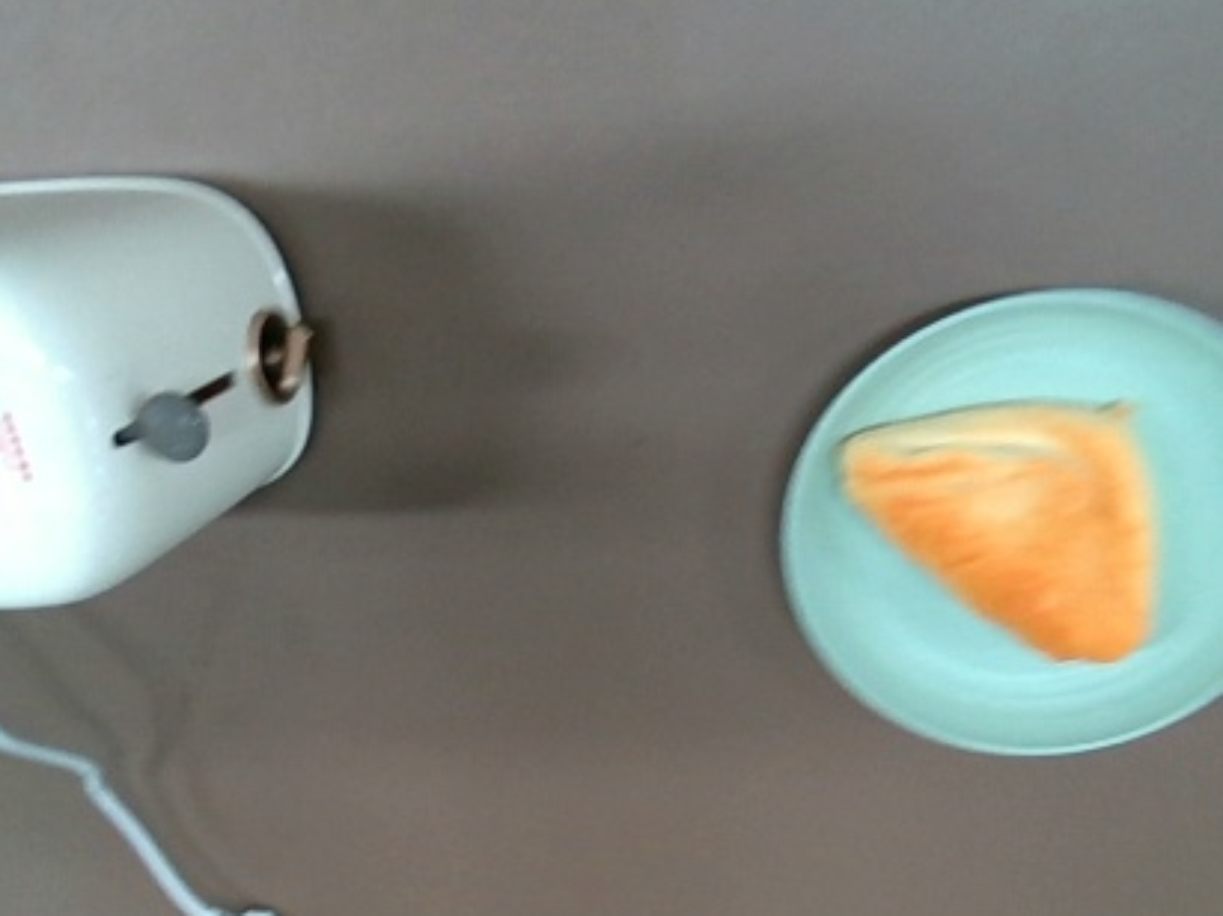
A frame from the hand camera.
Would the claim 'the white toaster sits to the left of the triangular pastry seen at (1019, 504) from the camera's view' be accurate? yes
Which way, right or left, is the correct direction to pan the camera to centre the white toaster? left
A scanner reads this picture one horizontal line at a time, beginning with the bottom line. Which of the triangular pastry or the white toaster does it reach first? the triangular pastry
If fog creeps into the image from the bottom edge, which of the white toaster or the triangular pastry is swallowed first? the triangular pastry
